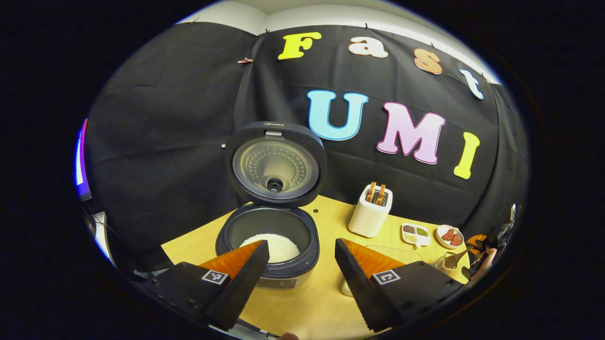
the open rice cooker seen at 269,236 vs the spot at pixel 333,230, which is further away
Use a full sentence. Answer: Between the open rice cooker seen at 269,236 and the spot at pixel 333,230, the object deeper in the scene is the spot at pixel 333,230.
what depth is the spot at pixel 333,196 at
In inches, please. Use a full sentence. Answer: From the viewpoint of this photo, the spot at pixel 333,196 is 32.0 in away.
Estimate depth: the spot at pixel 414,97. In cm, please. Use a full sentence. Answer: The spot at pixel 414,97 is at a depth of 51.6 cm.
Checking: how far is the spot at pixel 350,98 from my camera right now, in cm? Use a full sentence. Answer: From the viewpoint of this photo, the spot at pixel 350,98 is 66.7 cm away.
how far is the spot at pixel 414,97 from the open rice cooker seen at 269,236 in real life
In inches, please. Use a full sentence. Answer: Measured point to point, the open rice cooker seen at 269,236 and the spot at pixel 414,97 are 37.0 in apart.
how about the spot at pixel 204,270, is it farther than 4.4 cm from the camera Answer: yes
